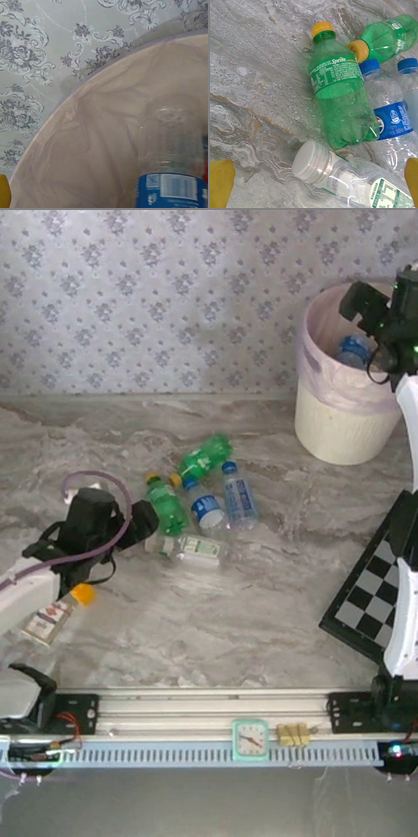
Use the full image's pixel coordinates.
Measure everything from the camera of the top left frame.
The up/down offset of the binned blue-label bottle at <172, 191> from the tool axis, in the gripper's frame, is 8.1 cm down.
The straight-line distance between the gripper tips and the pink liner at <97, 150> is 16.6 cm.
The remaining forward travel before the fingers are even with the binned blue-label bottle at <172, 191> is 7.0 cm.
